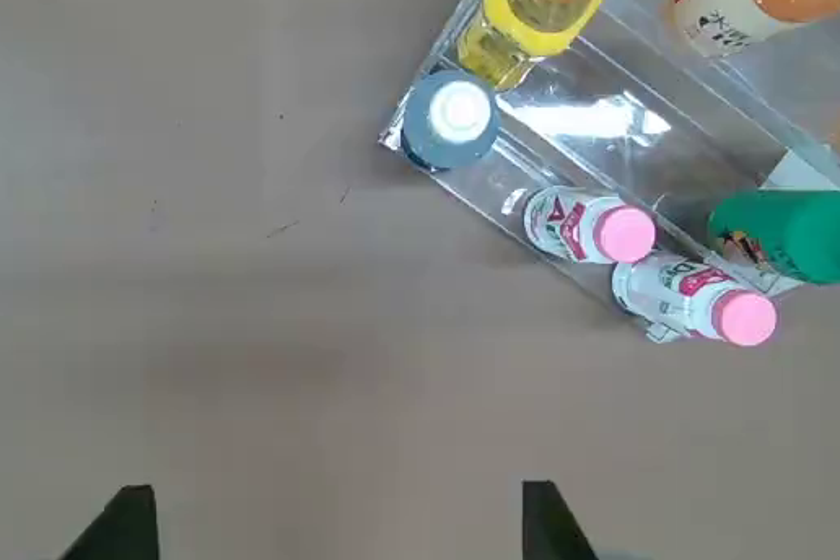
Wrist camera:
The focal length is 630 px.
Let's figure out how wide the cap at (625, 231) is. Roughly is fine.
approx. 43 mm
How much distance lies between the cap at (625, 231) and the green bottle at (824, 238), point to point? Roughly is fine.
approx. 123 mm
